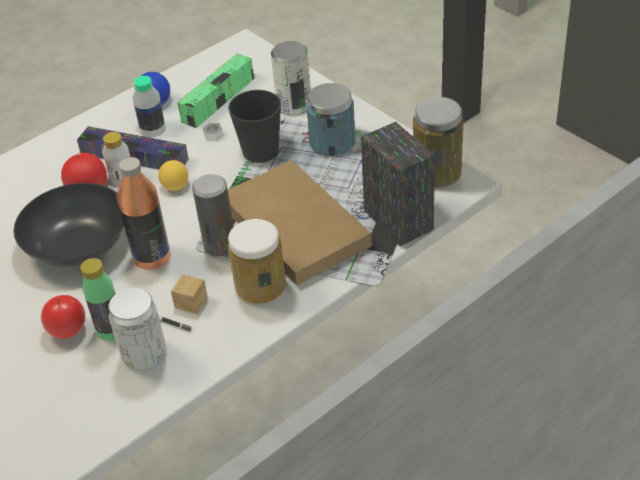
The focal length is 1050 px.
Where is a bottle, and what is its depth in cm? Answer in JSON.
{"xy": [142, 217], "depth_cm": 157.9}
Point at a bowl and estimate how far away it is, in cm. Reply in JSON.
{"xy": [69, 224], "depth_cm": 173.6}
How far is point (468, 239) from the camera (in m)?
2.770
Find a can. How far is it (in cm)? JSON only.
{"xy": [291, 76], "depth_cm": 185.7}
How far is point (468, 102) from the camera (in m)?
3.082
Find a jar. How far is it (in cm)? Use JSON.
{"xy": [331, 119], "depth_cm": 176.6}
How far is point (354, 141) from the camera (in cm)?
183.4
